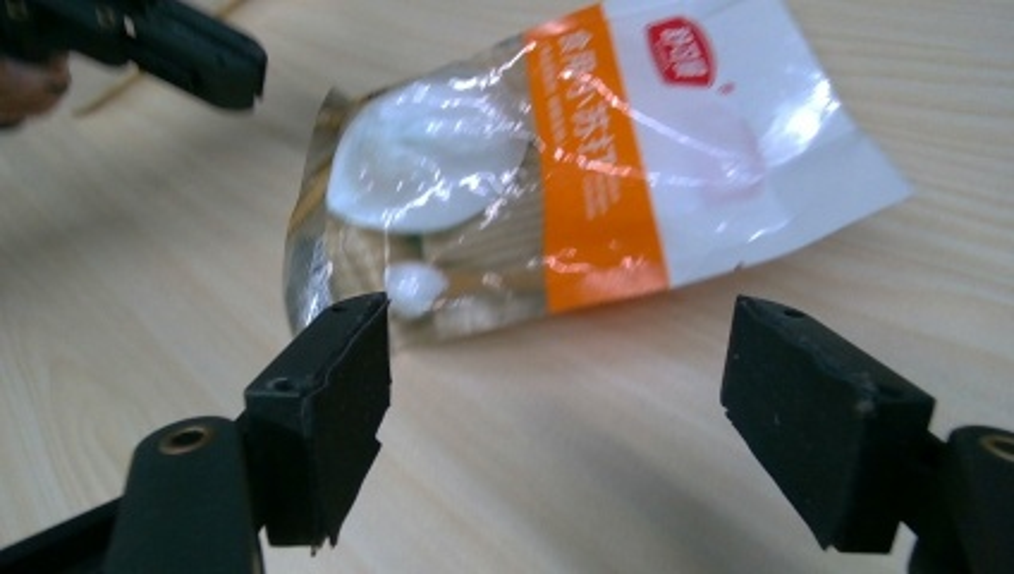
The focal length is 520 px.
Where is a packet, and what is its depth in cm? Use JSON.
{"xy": [613, 161], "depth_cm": 18.3}
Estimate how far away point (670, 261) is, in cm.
15.1
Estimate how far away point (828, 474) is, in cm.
7.1
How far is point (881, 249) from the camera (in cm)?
16.1
